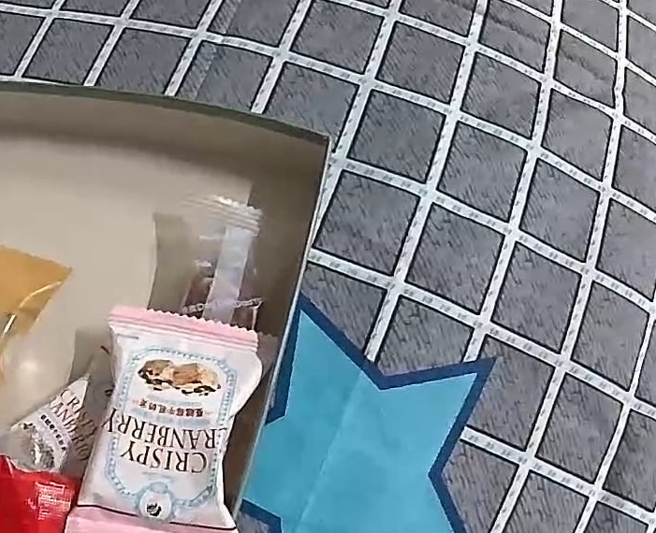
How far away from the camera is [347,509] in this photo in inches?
8.16

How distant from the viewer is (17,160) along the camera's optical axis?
227mm

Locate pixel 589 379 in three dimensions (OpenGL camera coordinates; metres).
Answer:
(0.113, -0.040, -0.228)

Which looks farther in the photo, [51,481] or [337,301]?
[337,301]

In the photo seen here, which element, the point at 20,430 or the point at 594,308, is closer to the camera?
the point at 20,430

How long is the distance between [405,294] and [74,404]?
0.132 metres

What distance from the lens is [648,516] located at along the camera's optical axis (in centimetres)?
21.8

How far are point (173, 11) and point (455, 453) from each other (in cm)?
22.8

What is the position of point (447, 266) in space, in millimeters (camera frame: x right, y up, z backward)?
(48, 1, -231)

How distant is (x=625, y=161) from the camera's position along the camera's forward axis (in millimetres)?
253

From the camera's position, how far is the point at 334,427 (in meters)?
0.214

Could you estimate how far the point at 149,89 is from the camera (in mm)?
240

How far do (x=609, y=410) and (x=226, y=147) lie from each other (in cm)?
19.1

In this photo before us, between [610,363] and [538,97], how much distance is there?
121mm

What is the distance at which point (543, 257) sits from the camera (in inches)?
9.37

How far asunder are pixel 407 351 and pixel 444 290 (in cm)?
2.9

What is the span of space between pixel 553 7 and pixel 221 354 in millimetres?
250

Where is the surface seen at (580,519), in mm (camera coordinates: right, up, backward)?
(114, -97, -216)

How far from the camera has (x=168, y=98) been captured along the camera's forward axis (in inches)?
8.08

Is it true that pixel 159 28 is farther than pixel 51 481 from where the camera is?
Yes

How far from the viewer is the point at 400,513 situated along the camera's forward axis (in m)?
0.209
